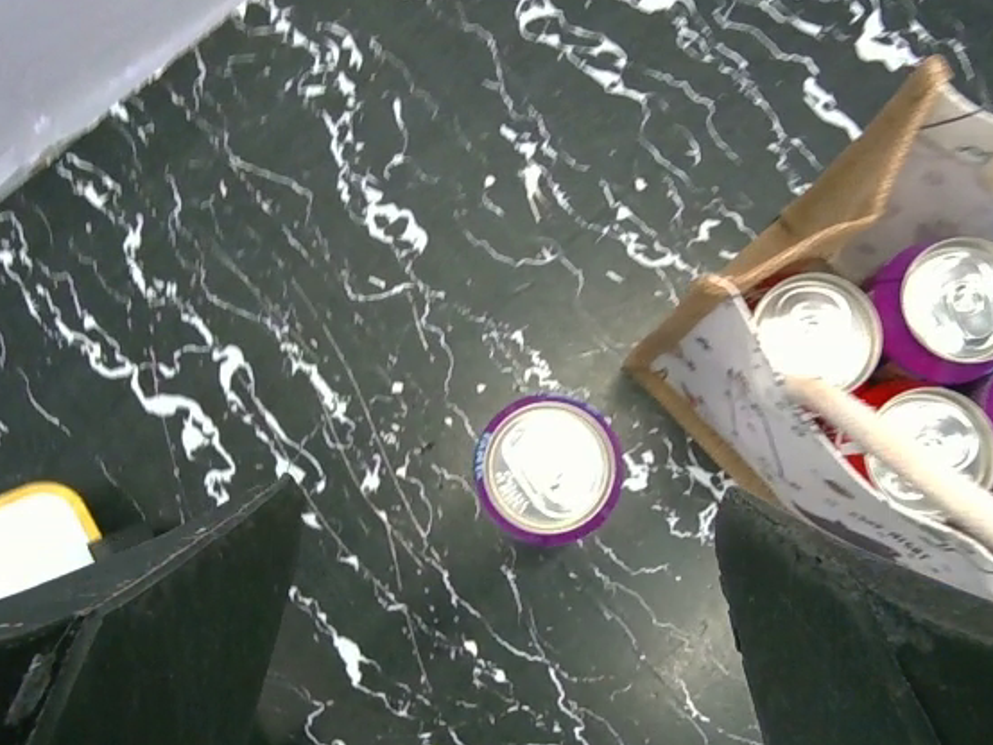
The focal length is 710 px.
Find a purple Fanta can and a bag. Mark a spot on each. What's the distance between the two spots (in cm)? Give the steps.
Purple Fanta can: pixel (952, 299), depth ≈ 29.2 cm
Bag: pixel (938, 169), depth ≈ 29.2 cm
Gap across the image ≈ 5.5 cm
Depth gap = 29.2 - 29.2 = 0.0 cm
Total distance = √(gap across the image² + depth gap²) = √(5.5² + 0.0²) = 5.5 cm
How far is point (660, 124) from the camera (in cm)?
42.5
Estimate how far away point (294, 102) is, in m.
0.43
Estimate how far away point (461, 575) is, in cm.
39.8
